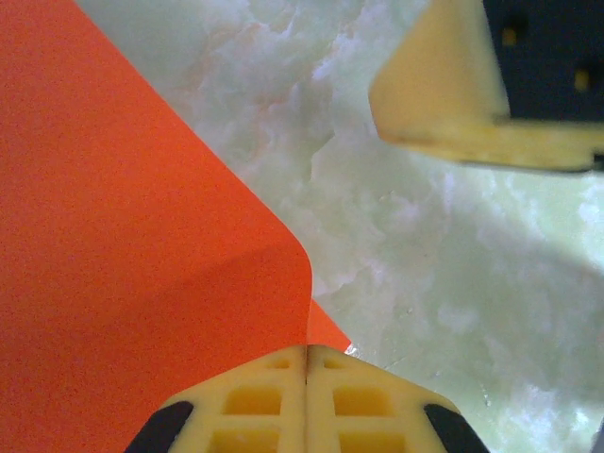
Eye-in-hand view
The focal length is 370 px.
Still short of the orange sheet at [152, 277] after the jaws advance 0.076 m straight ahead? (yes/no)
Answer: No
Which side of the fingers is the orange sheet at [152, 277] on, and how far over? Tell me briefly.
Answer: Best guess: 0.054 m left.
